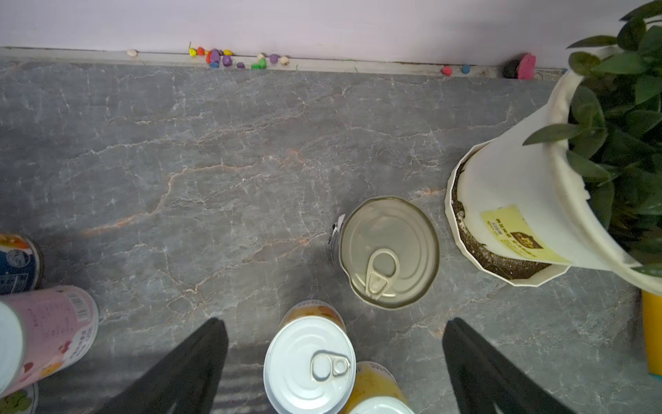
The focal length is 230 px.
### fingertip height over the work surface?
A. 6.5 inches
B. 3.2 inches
A

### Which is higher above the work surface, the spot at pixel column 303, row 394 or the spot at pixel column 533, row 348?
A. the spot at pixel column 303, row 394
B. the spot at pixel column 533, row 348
A

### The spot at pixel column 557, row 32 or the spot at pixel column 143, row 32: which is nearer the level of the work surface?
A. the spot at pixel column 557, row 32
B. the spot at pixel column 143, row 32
B

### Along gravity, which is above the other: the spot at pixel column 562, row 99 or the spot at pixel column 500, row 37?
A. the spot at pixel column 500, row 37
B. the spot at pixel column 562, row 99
B

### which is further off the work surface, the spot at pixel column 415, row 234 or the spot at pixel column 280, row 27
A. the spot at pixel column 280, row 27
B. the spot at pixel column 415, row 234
B

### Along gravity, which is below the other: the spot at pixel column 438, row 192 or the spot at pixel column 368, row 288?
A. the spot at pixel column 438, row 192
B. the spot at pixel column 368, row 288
A

